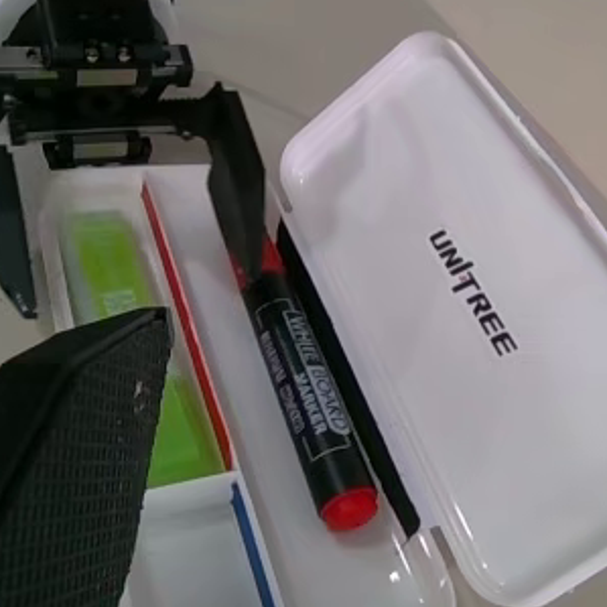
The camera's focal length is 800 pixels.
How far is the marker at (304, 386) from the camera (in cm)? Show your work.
Real span ≈ 1.9 cm
Endpoints: (277, 397), (332, 376)
Span in pixels = √((332 - 277)² + (397 - 376)²) = 59 px
Distance from the camera = focal length · real span / span in pixels = 800 · 1.9 / 59 = 25.8 cm
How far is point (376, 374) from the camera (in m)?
0.285
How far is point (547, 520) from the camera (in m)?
0.236
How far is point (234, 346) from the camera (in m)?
0.292
